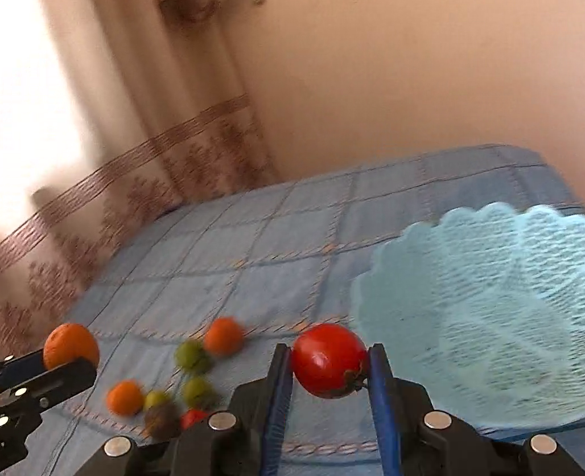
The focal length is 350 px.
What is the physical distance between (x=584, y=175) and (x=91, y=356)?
4.949 ft

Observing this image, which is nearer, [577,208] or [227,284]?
[577,208]

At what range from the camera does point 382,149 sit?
123.8 centimetres

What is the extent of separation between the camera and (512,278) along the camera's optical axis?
10.06 inches

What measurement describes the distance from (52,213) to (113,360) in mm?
447

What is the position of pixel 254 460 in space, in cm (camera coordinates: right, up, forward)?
(-1.0, -4.9, 6.6)

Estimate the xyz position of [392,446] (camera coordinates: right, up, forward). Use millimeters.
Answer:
(22, -47, 66)

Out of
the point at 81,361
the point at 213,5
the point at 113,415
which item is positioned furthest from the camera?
the point at 213,5

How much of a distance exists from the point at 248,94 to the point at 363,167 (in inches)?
32.09

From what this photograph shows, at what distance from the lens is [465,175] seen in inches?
18.04

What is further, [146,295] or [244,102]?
[244,102]

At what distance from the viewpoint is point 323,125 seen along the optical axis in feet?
4.135

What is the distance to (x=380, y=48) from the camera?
1047 millimetres

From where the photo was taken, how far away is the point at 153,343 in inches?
15.12

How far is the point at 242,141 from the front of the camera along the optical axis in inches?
51.80

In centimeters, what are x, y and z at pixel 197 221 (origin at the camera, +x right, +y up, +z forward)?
(-18.8, 3.5, 67.8)

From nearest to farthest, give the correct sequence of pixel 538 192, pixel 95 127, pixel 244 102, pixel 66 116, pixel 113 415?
pixel 113 415, pixel 538 192, pixel 66 116, pixel 95 127, pixel 244 102

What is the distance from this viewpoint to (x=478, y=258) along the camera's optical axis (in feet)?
0.903

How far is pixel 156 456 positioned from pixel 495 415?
185mm

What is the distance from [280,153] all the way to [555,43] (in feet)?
3.725

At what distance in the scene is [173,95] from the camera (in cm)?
90.4

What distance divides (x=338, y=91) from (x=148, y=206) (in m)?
0.758

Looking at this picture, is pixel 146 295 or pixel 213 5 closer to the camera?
pixel 146 295
